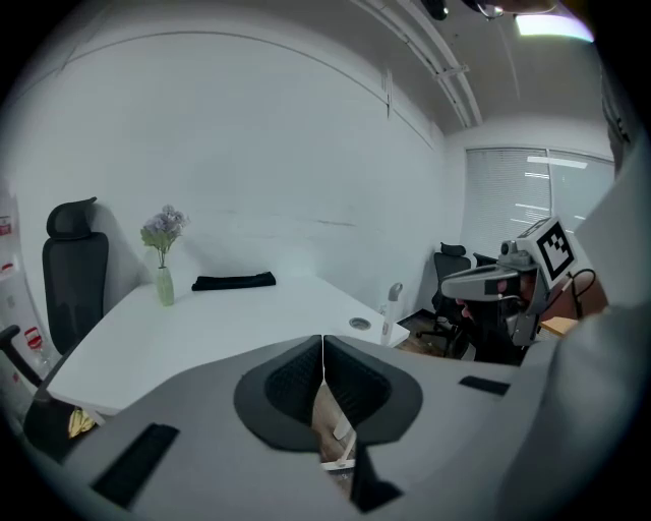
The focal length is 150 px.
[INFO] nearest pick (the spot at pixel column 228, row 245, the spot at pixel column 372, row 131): spot at pixel column 228, row 245
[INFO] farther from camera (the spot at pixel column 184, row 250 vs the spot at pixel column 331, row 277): spot at pixel column 331, row 277
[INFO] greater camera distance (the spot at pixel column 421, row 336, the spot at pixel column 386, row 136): spot at pixel column 421, row 336
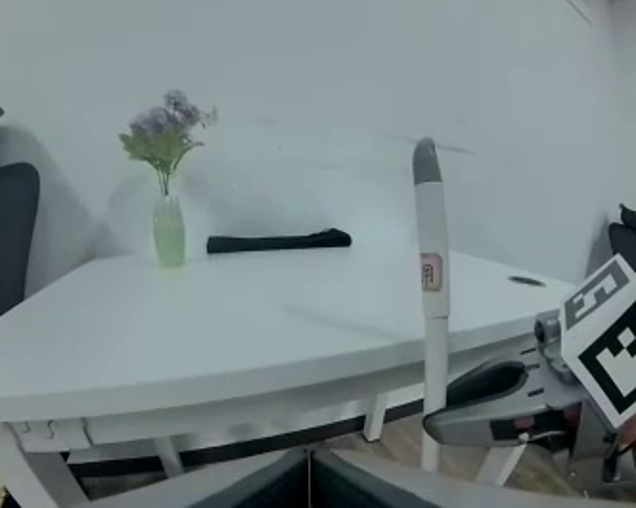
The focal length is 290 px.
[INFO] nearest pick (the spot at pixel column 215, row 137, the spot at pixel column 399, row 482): spot at pixel column 399, row 482
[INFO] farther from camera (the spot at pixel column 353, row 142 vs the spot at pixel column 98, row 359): spot at pixel column 353, row 142
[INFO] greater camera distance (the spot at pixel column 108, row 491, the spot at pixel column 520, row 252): spot at pixel column 520, row 252
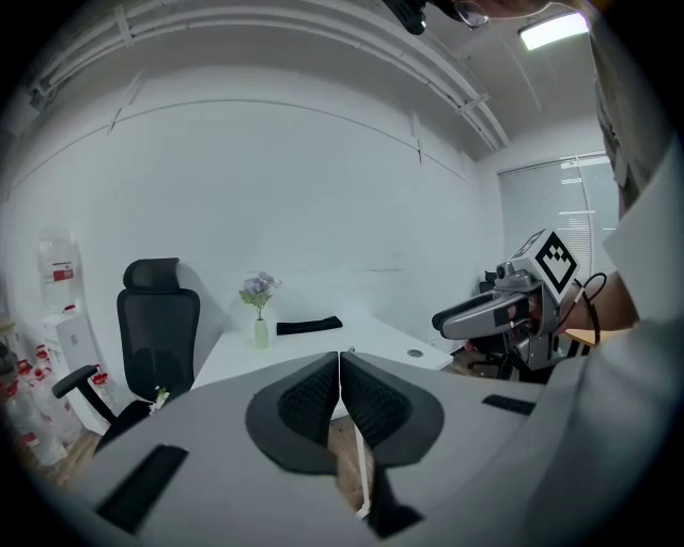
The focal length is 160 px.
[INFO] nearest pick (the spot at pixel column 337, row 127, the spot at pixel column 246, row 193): spot at pixel column 246, row 193
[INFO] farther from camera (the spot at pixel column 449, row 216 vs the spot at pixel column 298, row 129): spot at pixel column 449, row 216
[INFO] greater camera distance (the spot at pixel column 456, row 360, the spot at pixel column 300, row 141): spot at pixel column 456, row 360
